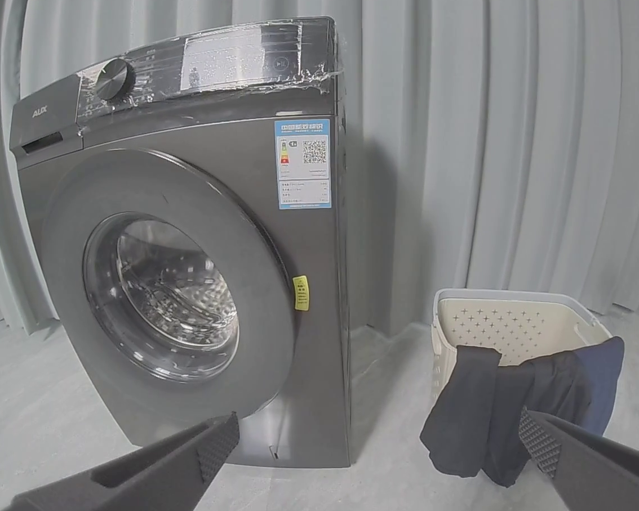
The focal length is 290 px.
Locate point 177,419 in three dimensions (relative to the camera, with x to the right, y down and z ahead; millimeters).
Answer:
(-312, 339, 551)

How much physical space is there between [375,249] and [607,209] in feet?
3.39

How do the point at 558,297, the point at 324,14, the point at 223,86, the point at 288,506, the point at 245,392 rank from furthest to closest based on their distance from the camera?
the point at 324,14, the point at 558,297, the point at 288,506, the point at 245,392, the point at 223,86

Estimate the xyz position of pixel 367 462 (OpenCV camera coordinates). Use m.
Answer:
(0.099, 0.498, 0.600)

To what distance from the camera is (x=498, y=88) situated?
2.516 feet

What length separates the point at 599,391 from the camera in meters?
0.34

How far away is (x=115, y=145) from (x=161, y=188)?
0.12 m

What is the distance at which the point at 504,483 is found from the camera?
0.43 m

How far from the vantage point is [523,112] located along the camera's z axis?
729 mm

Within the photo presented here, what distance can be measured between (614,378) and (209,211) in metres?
0.73

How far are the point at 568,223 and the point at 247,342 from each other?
120.6 centimetres

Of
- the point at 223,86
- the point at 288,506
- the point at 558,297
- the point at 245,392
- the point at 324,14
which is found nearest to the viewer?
the point at 223,86

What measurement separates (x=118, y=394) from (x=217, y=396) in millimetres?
293

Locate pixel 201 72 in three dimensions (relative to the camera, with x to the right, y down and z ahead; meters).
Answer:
(-0.152, -0.224, 0.325)

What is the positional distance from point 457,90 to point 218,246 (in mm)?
833

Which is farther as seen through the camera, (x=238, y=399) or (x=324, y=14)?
(x=324, y=14)

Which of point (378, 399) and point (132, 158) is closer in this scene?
point (132, 158)

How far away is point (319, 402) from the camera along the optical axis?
49.6cm

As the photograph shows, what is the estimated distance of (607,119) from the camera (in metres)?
0.69

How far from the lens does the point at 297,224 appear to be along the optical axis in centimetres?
38.6

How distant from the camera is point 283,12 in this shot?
750 millimetres

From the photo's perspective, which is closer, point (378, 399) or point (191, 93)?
point (191, 93)

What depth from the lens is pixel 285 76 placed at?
1.033 feet
